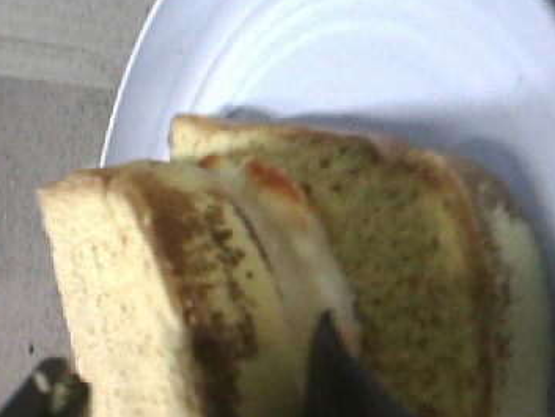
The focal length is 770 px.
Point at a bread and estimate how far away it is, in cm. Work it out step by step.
Location: (431, 241)
Opposite edges: (356, 304), (491, 178)
Apparent span = √((491 - 356)² + (304 - 178)²) = 185 px
Real span ≈ 3.6 cm
Depth = focal length × real span / apparent span = 770 × 3.6 / 185 = 15.0 cm
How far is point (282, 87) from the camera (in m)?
0.232
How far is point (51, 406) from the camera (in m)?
0.096
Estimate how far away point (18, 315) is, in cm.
48.5
